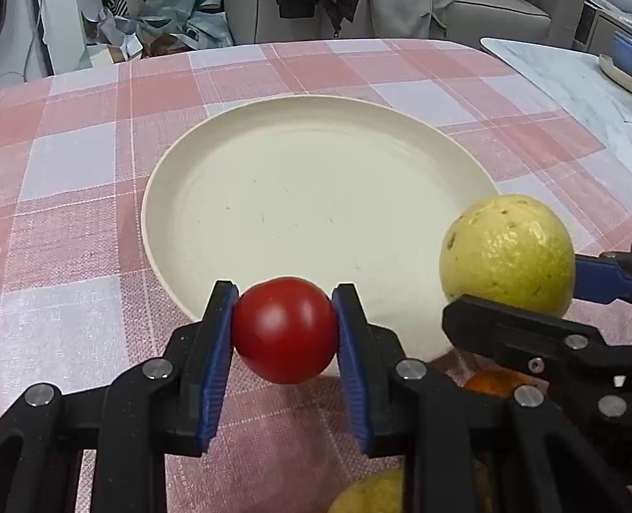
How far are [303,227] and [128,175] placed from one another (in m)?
0.119

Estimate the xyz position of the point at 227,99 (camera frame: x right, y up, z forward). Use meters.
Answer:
(-0.071, 0.127, 0.298)

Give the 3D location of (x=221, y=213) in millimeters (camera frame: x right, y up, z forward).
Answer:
(-52, 23, 212)

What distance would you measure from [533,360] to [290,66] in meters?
0.336

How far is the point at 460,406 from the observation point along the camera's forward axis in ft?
0.240

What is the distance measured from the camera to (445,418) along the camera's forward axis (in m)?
0.070

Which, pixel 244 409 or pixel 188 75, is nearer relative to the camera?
pixel 244 409

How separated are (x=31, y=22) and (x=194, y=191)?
3.769 feet

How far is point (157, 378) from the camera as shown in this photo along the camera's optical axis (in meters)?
0.079

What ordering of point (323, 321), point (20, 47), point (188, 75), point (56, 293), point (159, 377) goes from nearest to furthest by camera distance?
point (159, 377) < point (323, 321) < point (56, 293) < point (188, 75) < point (20, 47)

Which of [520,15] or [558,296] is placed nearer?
[558,296]

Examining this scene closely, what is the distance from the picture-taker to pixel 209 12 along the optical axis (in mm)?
1359

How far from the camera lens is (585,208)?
0.841 feet

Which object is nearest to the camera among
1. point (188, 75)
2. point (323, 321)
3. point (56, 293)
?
point (323, 321)

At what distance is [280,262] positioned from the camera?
0.651ft

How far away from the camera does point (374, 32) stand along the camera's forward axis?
1.005 meters

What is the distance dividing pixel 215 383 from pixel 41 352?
0.124 m

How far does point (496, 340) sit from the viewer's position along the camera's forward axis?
110 mm

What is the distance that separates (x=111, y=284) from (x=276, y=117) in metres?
0.151

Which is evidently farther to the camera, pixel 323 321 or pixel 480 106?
pixel 480 106

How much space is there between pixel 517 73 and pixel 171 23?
1273mm

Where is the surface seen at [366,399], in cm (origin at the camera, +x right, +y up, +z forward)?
(1.1, -3.1, 8.0)

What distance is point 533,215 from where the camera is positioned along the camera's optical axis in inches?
4.84
